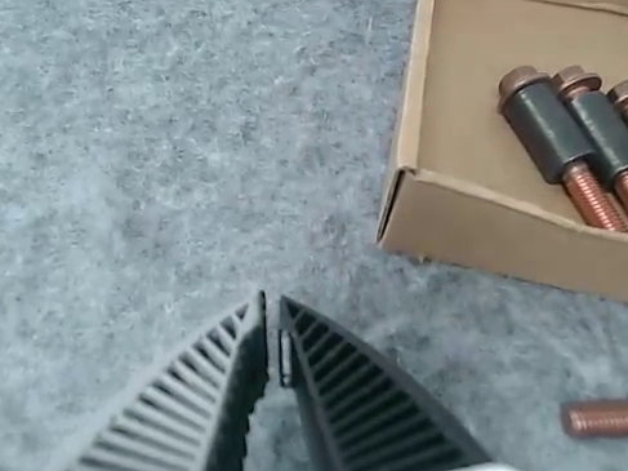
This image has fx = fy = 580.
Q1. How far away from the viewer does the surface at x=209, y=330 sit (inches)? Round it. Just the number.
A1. 4

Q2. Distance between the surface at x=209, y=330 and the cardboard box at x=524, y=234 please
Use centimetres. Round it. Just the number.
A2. 10

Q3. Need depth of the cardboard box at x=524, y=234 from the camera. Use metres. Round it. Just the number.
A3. 0.16

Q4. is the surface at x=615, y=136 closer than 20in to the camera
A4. Yes

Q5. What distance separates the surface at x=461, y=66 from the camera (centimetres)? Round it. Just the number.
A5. 24

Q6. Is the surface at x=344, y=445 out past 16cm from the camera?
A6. No

